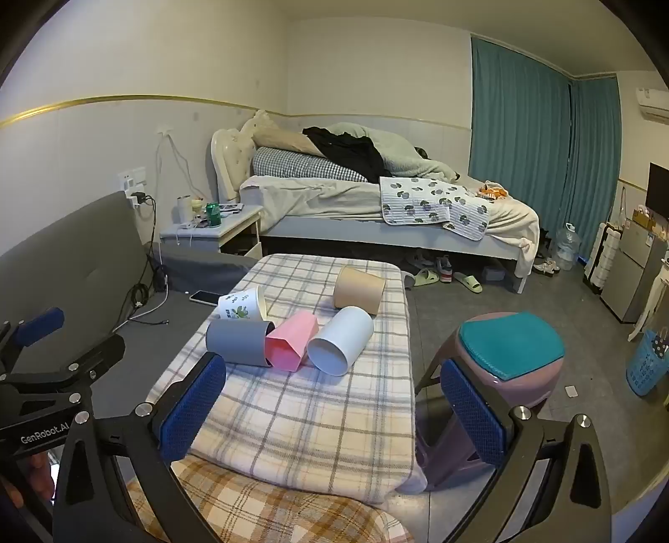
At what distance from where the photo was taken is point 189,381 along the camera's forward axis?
81 mm

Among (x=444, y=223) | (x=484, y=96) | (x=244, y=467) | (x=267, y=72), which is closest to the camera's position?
(x=244, y=467)

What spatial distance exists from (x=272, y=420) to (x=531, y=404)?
1.759 ft

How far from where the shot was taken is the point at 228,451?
23.7cm

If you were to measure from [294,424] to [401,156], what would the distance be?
1.833 metres

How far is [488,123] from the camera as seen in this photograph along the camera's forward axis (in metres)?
2.179

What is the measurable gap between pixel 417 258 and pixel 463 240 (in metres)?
0.385

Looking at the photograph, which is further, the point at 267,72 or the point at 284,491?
the point at 267,72

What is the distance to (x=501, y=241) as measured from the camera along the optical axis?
133.4cm

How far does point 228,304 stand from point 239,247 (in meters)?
1.014

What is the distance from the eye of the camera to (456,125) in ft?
7.457

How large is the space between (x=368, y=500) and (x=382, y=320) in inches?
12.94

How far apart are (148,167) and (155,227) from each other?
11.94 inches

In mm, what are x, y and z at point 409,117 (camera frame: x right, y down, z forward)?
(797, -1651, 2333)

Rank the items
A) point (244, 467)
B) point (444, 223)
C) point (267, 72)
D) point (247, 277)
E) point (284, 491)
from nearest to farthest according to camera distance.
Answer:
point (284, 491) < point (244, 467) < point (247, 277) < point (444, 223) < point (267, 72)

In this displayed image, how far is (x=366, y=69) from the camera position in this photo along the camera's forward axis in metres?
2.141

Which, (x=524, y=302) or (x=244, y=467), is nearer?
(x=244, y=467)

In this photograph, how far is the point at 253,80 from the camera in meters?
1.623

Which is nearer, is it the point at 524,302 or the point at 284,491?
the point at 284,491

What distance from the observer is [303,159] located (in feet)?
5.160

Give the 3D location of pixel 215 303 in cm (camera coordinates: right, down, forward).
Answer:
(-41.2, 10.8, 82.7)

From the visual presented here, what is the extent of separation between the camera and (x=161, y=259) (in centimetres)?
86.7

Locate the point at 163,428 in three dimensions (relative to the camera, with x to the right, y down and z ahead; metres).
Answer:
(-0.053, 0.048, 0.056)
